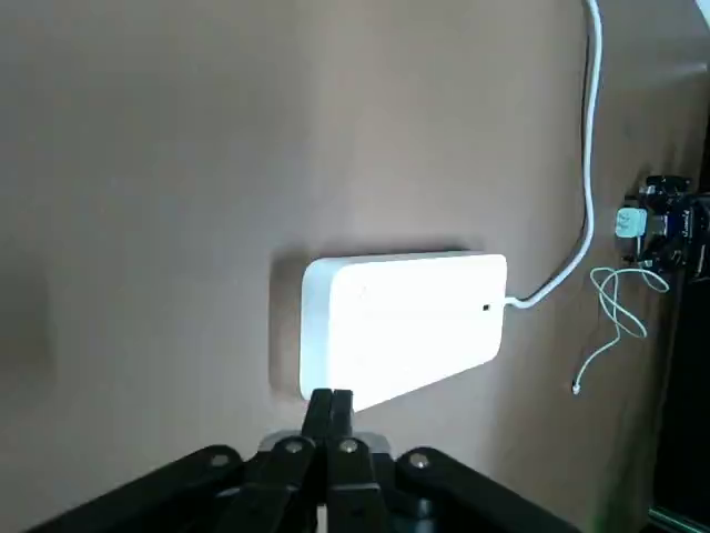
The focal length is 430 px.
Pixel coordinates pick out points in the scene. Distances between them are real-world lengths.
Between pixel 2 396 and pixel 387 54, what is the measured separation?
0.849ft

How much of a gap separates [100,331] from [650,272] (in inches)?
33.56

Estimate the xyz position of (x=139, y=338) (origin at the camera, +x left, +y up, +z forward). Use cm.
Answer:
(9.4, -2.8, 18.6)

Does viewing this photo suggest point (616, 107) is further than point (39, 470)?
Yes

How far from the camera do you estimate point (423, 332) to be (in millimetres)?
282

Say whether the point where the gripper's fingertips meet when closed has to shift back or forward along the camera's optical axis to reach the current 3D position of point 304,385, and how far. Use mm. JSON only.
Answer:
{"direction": "forward", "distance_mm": 92}

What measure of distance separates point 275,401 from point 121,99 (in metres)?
0.165

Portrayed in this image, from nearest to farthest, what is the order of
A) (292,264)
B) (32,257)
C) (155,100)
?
(32,257), (155,100), (292,264)

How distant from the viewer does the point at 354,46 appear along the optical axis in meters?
0.248

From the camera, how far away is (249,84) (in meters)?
0.206

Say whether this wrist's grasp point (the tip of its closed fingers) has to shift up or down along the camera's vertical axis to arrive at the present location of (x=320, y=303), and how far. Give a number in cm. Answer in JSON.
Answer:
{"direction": "up", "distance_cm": 3.4}

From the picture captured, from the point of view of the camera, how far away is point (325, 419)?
0.126 meters

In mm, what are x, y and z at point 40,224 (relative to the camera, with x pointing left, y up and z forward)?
(116, 18, 157)

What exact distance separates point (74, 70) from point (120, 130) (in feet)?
0.079

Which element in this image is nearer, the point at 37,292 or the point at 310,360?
the point at 37,292

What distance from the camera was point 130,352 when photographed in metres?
0.184

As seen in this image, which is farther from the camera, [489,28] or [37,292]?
[489,28]

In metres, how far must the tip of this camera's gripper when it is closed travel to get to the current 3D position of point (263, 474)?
0.062

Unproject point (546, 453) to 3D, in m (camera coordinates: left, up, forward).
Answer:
(-0.241, -0.230, 0.543)

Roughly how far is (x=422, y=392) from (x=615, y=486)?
0.738 meters

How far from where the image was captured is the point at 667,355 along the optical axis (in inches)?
40.33

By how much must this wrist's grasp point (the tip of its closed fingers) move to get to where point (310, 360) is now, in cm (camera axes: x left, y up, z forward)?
(1.8, 0.1, 8.6)

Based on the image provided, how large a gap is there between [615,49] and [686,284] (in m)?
0.766

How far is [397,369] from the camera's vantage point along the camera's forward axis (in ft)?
0.881

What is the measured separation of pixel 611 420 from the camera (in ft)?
2.439

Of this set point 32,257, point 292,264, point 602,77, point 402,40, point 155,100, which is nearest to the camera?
point 32,257

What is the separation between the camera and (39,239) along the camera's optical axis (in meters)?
0.157
